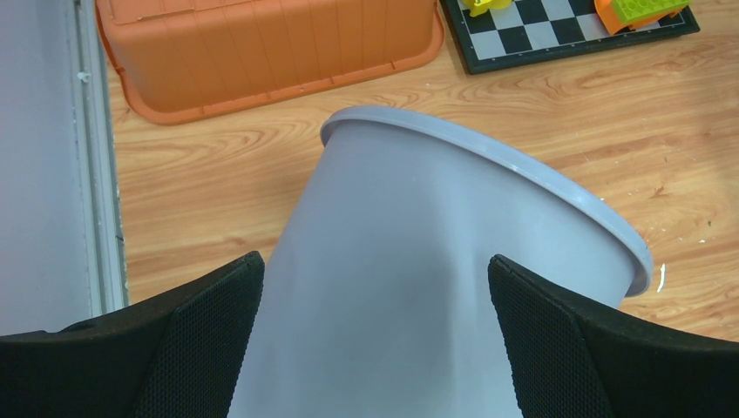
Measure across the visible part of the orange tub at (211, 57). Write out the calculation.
Actual span ~ 36.1 cm
Edge pixels: (111, 62), (427, 62)
Span in the image = 427 - 111 = 316 px
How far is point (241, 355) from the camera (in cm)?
12.8
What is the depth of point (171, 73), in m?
0.37
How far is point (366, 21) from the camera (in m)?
0.39
